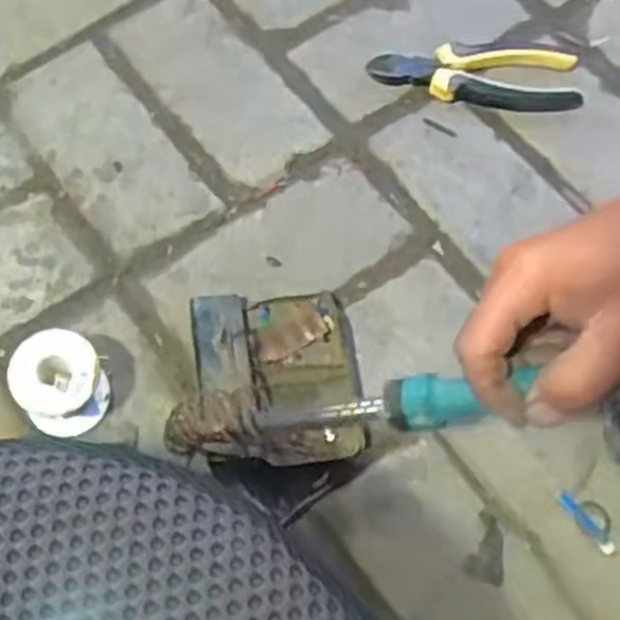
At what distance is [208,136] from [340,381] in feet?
0.687

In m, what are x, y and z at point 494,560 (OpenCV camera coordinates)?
(0.106, 0.149, 0.499)

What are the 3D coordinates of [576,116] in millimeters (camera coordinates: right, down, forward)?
(195, -145, 644)

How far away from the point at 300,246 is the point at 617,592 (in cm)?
29.1

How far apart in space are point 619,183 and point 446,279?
0.150 m

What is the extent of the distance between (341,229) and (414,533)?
215mm

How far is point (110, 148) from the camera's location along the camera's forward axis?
596 millimetres

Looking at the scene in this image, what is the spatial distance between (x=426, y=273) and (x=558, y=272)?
0.227 metres

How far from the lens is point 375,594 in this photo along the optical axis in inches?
19.12

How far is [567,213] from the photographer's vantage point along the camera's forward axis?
607mm

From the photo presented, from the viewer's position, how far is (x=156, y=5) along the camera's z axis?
646 millimetres

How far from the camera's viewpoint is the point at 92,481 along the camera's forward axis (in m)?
0.283

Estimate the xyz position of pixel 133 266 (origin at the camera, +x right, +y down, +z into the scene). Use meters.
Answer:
(-0.126, -0.030, 0.560)

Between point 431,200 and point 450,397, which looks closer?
point 450,397

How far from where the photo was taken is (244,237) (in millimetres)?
573

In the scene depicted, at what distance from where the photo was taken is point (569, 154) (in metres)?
0.635

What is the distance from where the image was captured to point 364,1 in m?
0.665

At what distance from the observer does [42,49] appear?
636 millimetres

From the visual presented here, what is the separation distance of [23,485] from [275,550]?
0.091 meters

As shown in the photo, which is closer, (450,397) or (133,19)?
(450,397)
